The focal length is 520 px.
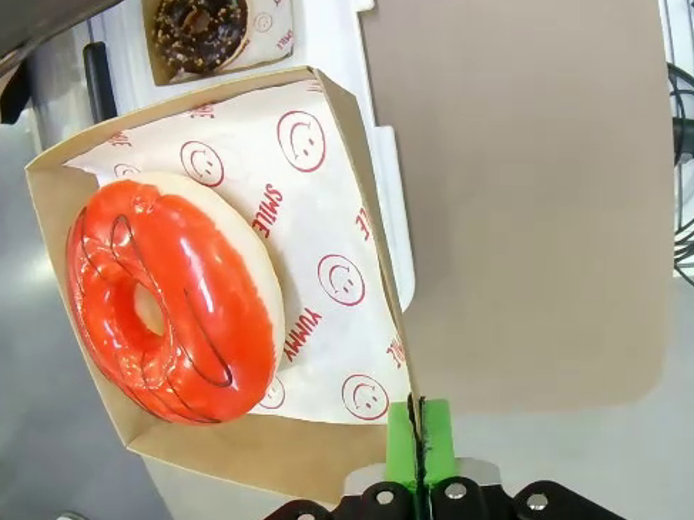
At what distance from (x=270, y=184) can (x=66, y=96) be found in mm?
444

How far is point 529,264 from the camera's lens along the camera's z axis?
1.489 ft

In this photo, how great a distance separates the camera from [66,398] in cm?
203.4

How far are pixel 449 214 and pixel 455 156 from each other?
5.3 cm

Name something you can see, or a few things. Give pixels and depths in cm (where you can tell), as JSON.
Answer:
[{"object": "cardboard box", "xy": [225, 456]}, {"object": "red donut", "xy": [173, 301], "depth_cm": 14.3}]

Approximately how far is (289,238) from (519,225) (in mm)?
332

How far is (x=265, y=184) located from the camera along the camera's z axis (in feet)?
0.512

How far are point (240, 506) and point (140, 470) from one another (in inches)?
19.63

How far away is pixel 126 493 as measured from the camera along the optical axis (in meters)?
2.169

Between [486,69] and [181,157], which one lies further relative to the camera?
[486,69]

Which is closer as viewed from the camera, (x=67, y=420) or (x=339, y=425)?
(x=339, y=425)

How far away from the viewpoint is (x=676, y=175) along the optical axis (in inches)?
19.34

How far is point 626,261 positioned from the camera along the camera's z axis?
1.411 ft

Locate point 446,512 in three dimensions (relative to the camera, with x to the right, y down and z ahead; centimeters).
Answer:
(2.0, 5.0, 9.4)

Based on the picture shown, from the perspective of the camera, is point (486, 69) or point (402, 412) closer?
point (402, 412)

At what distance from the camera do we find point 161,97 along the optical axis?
478 millimetres

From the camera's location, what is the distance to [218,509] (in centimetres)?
202.3

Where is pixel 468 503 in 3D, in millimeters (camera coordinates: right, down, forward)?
(24, 49, 95)
